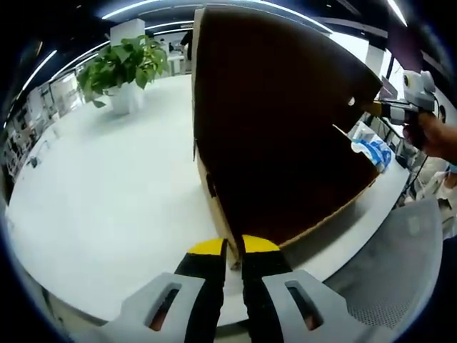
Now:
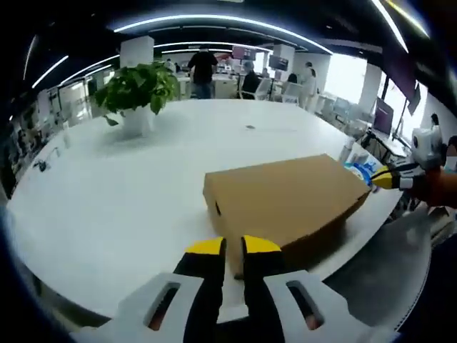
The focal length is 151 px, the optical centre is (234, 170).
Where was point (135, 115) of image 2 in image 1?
[121, 93]
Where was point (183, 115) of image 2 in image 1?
[175, 90]
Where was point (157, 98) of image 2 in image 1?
[143, 71]
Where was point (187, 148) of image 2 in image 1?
[177, 122]
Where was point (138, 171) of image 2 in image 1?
[123, 152]
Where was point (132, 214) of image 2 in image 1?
[116, 200]
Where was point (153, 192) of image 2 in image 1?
[139, 173]
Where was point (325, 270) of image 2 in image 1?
[336, 260]
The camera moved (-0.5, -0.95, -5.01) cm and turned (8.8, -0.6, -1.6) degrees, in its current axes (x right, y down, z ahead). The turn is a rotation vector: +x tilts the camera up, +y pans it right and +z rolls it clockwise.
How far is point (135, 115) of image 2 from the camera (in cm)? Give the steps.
In image 1: (121, 93)
Lens distortion: too large to triangulate
Depth by eye: about 46.6 cm
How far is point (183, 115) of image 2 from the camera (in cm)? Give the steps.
In image 1: (175, 90)
Lens distortion: too large to triangulate
Depth by eye: about 72.4 cm
